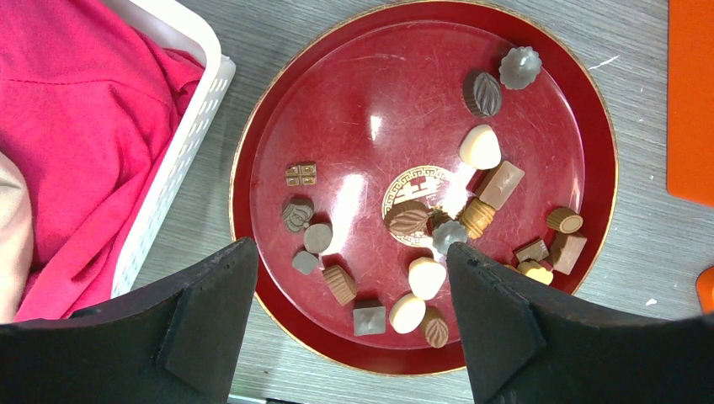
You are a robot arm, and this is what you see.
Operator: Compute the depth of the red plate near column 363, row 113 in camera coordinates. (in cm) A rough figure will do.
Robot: about 28 centimetres
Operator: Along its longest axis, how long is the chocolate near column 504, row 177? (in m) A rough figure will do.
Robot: about 0.04 metres
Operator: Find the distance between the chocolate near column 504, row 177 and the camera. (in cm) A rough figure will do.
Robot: about 28 centimetres
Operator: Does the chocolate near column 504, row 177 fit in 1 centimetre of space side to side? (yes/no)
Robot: no
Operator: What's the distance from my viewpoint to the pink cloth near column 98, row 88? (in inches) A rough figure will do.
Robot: about 8 inches
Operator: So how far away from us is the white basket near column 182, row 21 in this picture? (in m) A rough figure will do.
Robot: about 0.17 metres
